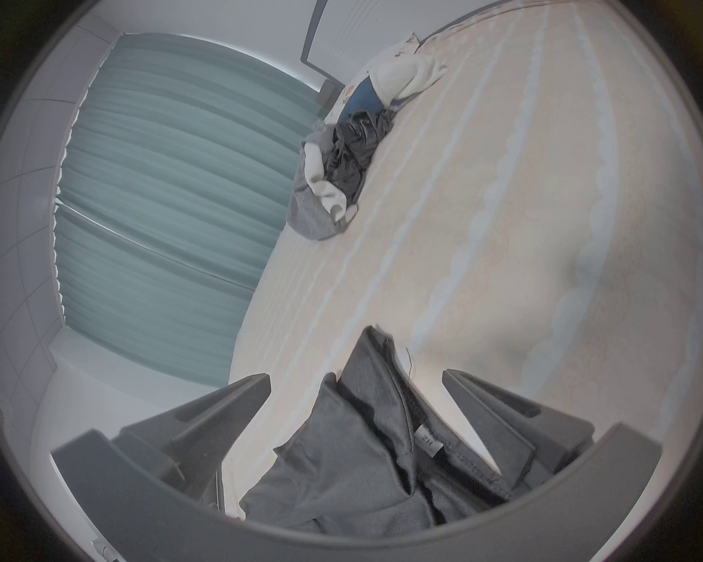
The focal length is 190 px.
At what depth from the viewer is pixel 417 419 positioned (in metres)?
0.104

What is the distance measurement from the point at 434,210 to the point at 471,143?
8.3 cm

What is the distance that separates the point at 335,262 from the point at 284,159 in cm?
137.9

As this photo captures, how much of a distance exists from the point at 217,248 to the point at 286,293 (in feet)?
4.278

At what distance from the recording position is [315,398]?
206mm

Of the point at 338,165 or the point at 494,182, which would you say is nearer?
the point at 494,182

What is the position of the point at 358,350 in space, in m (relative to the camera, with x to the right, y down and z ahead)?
(0.006, 0.059, 0.158)

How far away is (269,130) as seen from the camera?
1.091 meters

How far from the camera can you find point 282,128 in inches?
43.83

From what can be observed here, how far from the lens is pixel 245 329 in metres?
1.020

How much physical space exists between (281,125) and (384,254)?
1.533 metres

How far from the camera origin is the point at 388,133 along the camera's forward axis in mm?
315

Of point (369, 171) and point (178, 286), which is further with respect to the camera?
point (178, 286)

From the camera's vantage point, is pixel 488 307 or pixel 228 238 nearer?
pixel 488 307

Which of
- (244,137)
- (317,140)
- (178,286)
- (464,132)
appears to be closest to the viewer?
(464,132)

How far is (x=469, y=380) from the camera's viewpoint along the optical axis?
0.071m

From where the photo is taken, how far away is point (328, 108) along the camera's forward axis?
108.2cm

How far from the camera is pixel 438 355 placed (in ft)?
0.372

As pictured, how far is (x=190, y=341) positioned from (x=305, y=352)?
2.139 m

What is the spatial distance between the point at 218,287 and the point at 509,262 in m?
1.876

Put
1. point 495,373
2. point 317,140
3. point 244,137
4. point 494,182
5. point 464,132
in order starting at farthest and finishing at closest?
point 244,137, point 317,140, point 464,132, point 494,182, point 495,373

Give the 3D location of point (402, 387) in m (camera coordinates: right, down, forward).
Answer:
(0.036, 0.075, 0.121)

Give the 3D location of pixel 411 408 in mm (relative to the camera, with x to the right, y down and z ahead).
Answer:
(41, 85, 110)
